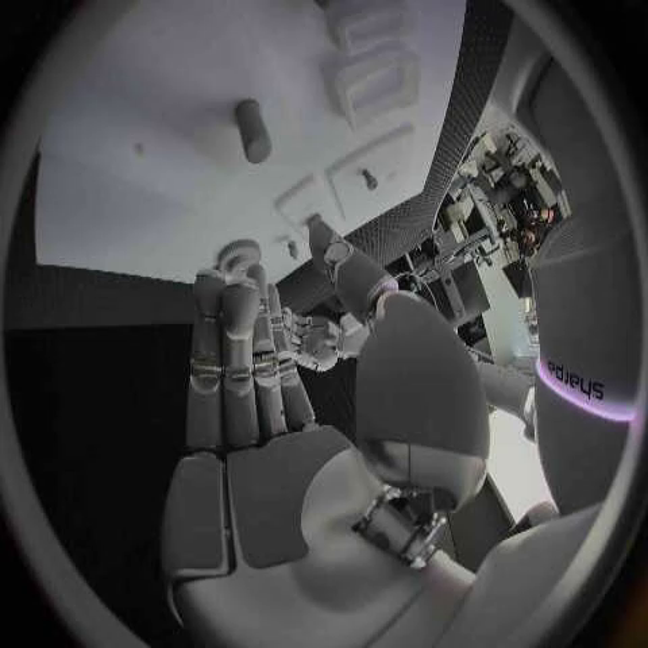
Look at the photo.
(1) How far is it from point (164,281) over to point (224,203) (m)?
Solution: 0.134 meters or so.
(2) Checking: how far is point (184,249) from the peg located at (251,131) (m)?
Solution: Somewhere around 0.148 meters.
(3) Guess how far the peg located at (251,131) is from the lens. I need it in m.
Solution: Its depth is about 0.076 meters.
(4) Estimate depth: point (230,154). I need it in m.
Solution: I'd say 0.111 meters.
(5) What's the camera's distance to point (165,320) (m)?
Solution: 0.271 meters.
(6) Determine the distance from point (266,168) to point (165,320). I need it in m.
Solution: 0.300 meters
